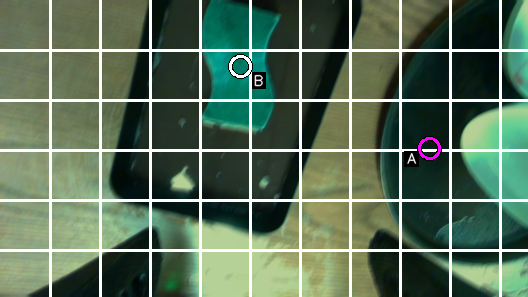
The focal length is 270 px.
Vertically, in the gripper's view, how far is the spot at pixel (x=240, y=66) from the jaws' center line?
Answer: 2.8 centimeters up
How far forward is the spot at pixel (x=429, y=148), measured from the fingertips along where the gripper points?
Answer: 22.9 centimeters
